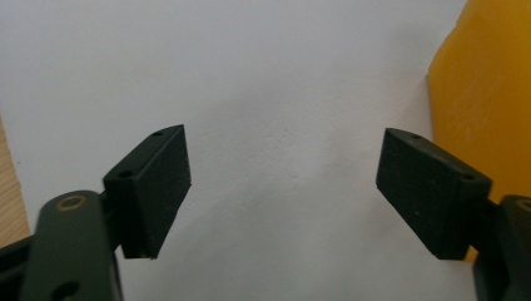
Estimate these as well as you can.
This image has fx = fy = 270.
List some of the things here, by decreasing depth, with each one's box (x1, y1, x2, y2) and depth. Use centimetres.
white board: [0, 0, 475, 301], 15.7 cm
yellow object: [428, 0, 531, 202], 10.5 cm

